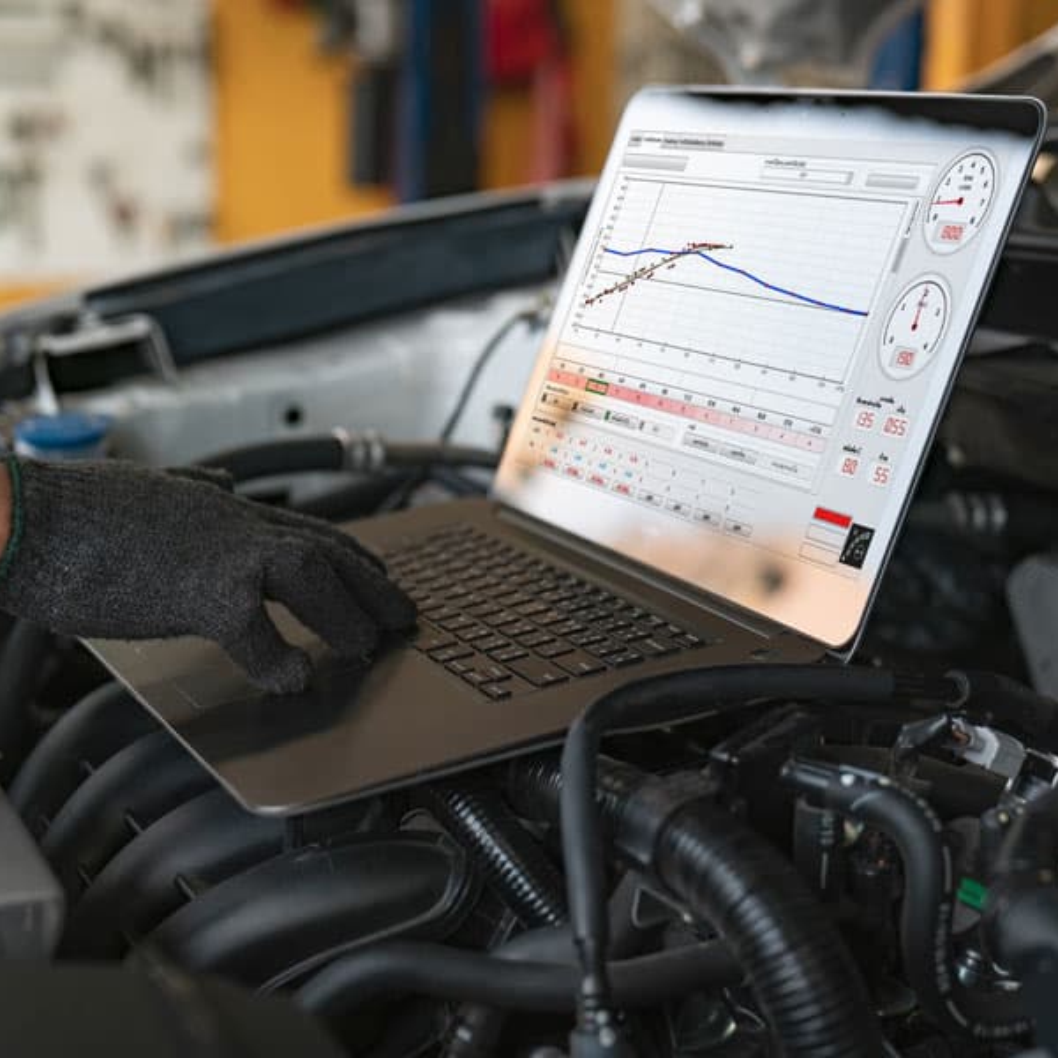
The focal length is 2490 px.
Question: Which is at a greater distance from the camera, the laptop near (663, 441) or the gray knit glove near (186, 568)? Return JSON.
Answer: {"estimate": "laptop"}

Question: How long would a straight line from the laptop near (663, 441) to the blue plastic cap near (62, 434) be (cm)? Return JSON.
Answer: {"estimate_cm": 33.1}

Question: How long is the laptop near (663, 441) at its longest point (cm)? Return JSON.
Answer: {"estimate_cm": 45.7}

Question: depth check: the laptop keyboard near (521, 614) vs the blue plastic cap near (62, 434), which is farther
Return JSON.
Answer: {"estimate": "blue plastic cap"}

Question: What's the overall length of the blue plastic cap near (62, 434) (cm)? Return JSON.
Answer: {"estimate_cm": 4.7}

